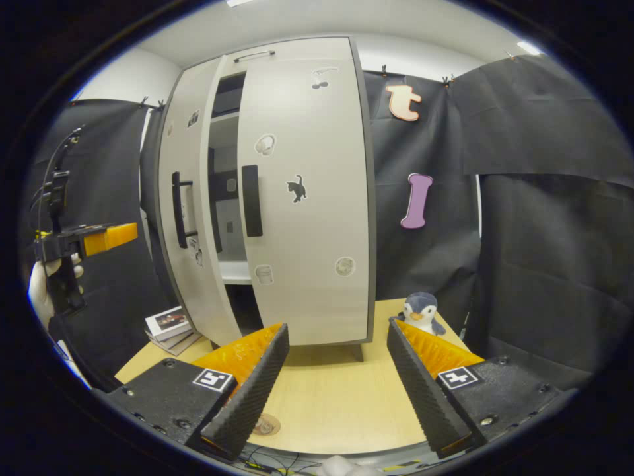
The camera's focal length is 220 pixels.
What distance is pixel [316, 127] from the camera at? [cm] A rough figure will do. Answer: Pixel [316, 127] sits about 36 centimeters away.
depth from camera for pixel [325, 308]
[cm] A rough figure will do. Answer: Approximately 45 centimeters.
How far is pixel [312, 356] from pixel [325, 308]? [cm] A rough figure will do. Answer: I'd say 27 centimeters.
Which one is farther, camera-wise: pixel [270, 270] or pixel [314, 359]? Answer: My answer is pixel [314, 359].
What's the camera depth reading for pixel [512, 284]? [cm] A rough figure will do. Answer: 58 centimeters.
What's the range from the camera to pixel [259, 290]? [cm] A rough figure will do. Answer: Depth: 43 centimeters.
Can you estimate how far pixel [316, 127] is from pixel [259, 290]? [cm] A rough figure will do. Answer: Somewhere around 39 centimeters.
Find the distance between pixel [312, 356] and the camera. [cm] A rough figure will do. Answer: The camera is 57 centimeters from pixel [312, 356].
